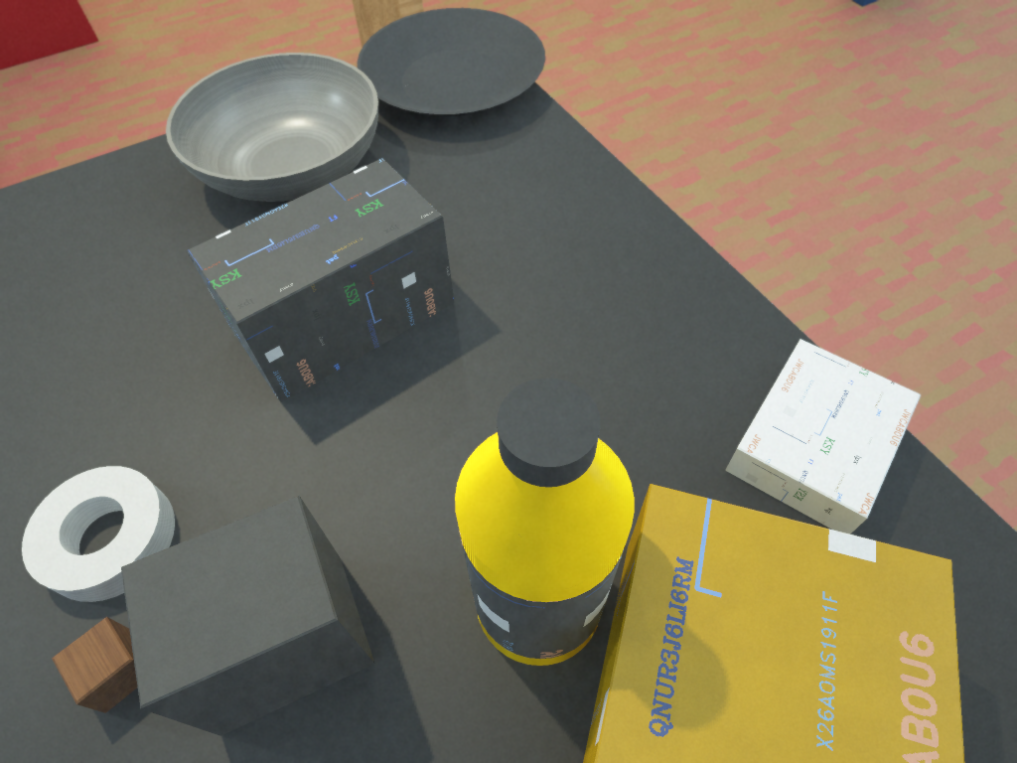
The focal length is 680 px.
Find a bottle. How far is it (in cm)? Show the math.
Pixel: (543, 523)
Endpoints: (461, 539), (633, 502)
Apparent size = √((633 − 461)² + (539 − 502)²) = 176 px
True size ≈ 6.0 cm
Depth = focal length × true size ÷ apparent size = 680 × 6.0 ÷ 176 = 23.2 cm
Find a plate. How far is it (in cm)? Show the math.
Pixel: (452, 61)
Endpoints: (357, 62), (544, 62)
Apparent size = 544 − 357 = 187 px
True size ≈ 15.8 cm
Depth = focal length × true size ÷ apparent size = 680 × 15.8 ÷ 187 = 57.5 cm
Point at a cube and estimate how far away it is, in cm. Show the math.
Pixel: (99, 666)
Endpoints: (80, 636), (125, 697)
Apparent size = √((125 − 80)² + (697 − 636)²) = 76 px
True size ≈ 3.5 cm
Depth = focal length × true size ÷ apparent size = 680 × 3.5 ÷ 76 = 31.3 cm
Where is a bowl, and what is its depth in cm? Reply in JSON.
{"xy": [274, 125], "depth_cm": 55.3}
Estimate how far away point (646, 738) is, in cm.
23.7
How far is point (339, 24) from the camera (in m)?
2.19
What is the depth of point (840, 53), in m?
2.04
